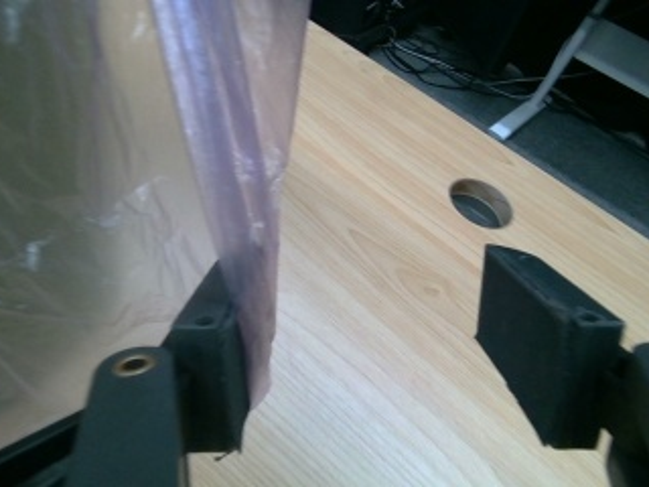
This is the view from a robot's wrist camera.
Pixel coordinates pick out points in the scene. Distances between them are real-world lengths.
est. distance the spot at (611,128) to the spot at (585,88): 199 mm
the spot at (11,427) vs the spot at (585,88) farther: the spot at (585,88)
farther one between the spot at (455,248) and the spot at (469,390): the spot at (455,248)
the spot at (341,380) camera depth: 212 mm
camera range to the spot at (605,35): 1502 mm
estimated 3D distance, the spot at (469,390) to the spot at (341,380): 67 mm
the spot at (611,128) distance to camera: 1771 mm
